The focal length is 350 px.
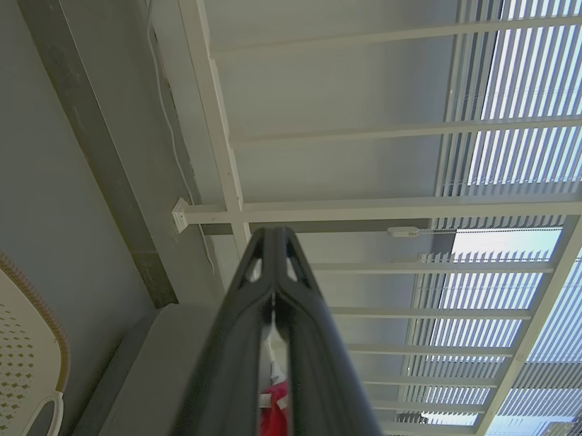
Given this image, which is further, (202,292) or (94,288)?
(202,292)

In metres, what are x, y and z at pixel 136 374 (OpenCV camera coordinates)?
(-0.282, 0.289, 0.604)

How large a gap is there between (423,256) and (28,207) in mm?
1068

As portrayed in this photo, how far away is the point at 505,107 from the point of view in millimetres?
819

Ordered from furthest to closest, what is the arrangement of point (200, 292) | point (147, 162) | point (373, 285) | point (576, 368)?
point (576, 368) → point (373, 285) → point (200, 292) → point (147, 162)

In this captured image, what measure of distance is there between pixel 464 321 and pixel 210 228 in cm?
90.5

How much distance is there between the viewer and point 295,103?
96.3 centimetres

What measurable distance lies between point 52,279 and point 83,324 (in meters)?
0.12

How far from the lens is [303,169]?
3.540 ft

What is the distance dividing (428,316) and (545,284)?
1.109 ft

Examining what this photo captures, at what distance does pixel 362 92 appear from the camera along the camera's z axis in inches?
36.77

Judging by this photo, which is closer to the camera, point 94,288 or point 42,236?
point 42,236

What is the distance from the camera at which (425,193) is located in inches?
42.74

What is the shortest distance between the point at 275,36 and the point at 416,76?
0.37 meters

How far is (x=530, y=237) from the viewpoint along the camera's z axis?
40.57 inches

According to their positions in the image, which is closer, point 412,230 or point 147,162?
point 147,162

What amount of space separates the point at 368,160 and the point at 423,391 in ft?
3.34

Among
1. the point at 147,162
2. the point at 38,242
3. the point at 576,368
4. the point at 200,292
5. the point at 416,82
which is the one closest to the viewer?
the point at 38,242

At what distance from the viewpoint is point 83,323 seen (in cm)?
63.8

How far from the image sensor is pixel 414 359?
4.344ft

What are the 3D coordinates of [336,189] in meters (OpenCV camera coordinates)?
(0.143, -0.092, 1.115)

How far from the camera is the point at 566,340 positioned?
1333mm

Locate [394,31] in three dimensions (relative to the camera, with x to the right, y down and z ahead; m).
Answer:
(0.183, -0.333, 0.622)
